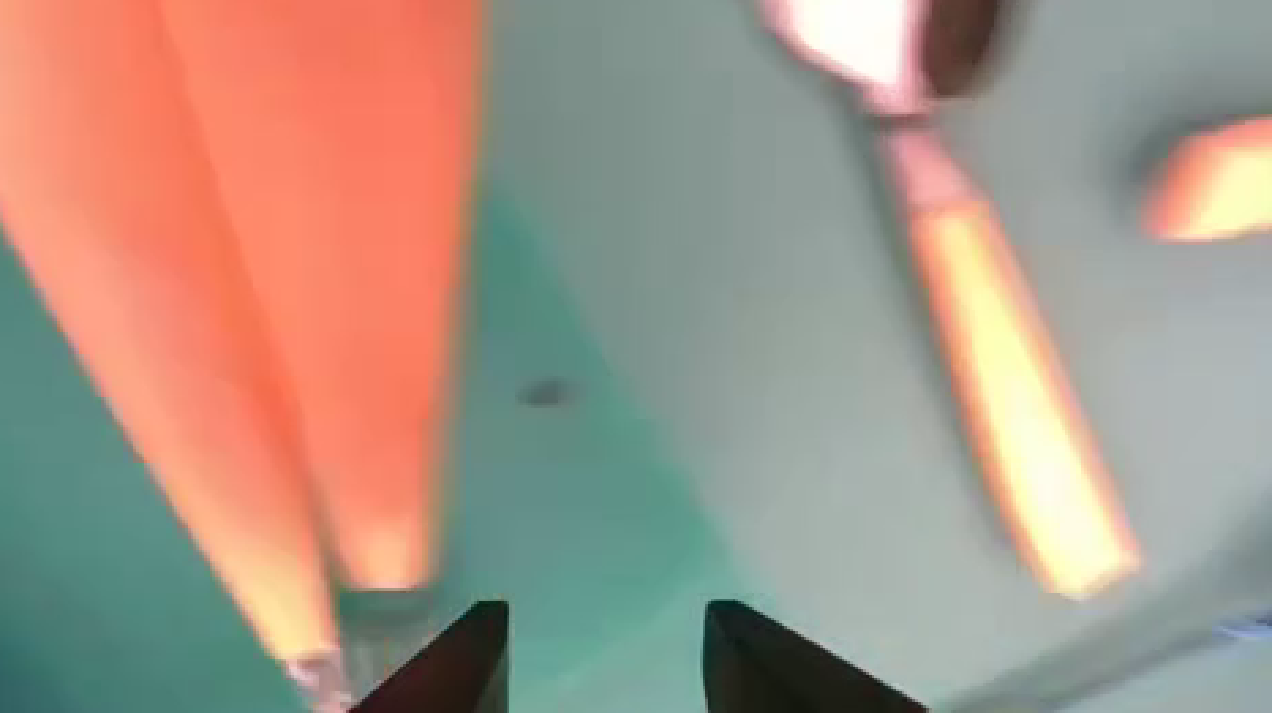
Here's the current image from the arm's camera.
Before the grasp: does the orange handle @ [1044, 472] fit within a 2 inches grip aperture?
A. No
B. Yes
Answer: B
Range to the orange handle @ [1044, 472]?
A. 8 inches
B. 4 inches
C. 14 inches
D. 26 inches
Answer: A
